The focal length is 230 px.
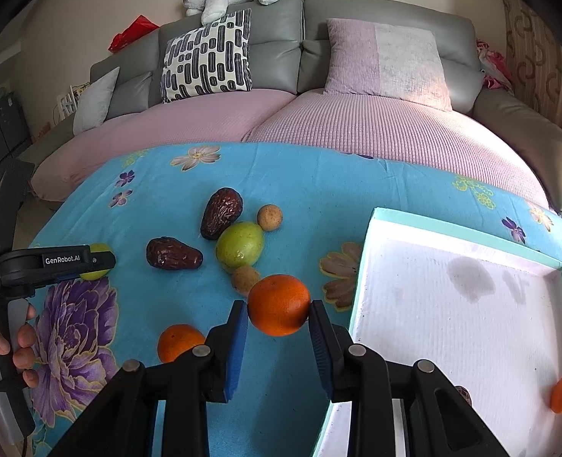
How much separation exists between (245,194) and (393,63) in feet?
2.099

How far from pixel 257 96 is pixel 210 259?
0.676m

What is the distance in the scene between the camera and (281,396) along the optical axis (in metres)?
0.121

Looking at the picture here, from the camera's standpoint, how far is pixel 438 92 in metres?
0.492

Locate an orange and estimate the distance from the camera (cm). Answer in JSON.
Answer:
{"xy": [278, 303], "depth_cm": 11.3}

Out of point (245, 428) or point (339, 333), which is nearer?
point (339, 333)

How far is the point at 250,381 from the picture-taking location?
130 mm

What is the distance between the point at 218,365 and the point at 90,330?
0.188m

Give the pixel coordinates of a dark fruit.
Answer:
(463, 395)

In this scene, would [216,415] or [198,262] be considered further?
[198,262]

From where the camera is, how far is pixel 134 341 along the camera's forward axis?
14.9 centimetres

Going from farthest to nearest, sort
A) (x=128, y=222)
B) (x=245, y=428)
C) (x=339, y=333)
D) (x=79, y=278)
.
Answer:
(x=128, y=222)
(x=79, y=278)
(x=245, y=428)
(x=339, y=333)

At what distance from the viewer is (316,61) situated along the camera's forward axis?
0.718 meters

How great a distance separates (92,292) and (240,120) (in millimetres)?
494

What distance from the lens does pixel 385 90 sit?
1.793 ft

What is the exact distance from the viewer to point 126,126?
64.7cm

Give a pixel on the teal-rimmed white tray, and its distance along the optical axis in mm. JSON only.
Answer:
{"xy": [467, 237], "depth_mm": 170}

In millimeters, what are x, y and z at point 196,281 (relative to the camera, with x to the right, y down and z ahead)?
(-74, 46, 192)

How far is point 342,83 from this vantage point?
0.582 meters

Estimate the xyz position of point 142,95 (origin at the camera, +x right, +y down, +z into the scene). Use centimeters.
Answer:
(-73.7, -74.2, 95.2)

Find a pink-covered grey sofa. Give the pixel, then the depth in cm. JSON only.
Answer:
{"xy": [353, 114], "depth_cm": 44.6}
